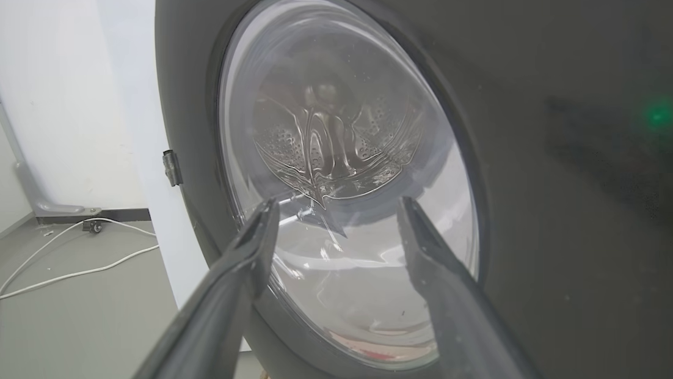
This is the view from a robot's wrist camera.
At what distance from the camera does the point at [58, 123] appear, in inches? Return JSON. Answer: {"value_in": 36.4}
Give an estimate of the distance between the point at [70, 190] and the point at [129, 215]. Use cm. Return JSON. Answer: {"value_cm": 20.2}
